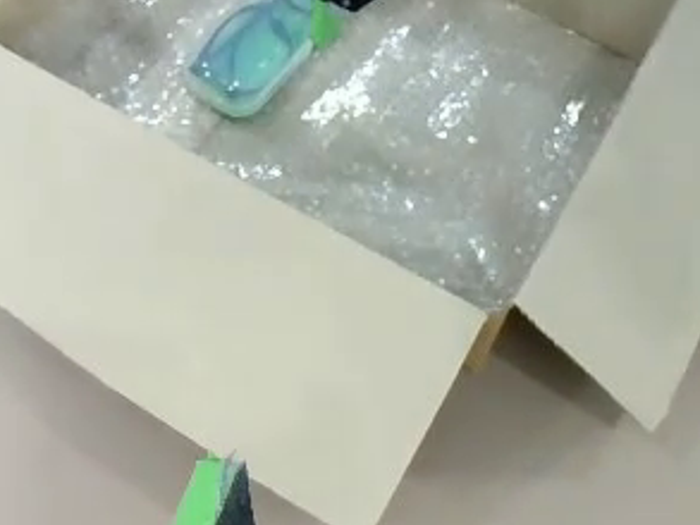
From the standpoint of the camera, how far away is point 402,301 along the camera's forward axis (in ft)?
1.325

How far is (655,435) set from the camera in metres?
0.468

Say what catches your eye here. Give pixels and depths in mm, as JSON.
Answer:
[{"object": "cardboard box", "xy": [175, 294], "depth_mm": 435}]

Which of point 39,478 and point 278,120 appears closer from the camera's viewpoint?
point 39,478

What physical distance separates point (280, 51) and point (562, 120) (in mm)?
188

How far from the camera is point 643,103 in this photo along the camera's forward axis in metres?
0.432

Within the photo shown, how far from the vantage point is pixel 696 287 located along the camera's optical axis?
44.5 cm

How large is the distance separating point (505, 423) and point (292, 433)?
12.8 cm

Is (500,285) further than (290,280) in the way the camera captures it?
Yes

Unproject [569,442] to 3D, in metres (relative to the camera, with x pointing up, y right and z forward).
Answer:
(-0.103, 0.122, 0.469)

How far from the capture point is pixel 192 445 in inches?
18.77

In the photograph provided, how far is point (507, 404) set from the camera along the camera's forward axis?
480mm

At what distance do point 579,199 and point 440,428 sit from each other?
0.506ft

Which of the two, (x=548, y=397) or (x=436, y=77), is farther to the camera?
(x=436, y=77)

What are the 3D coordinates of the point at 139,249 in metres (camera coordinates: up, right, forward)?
(0.006, -0.109, 0.441)

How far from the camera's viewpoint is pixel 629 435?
0.469 metres

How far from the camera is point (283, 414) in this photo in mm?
420

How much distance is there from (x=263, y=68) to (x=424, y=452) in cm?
25.8
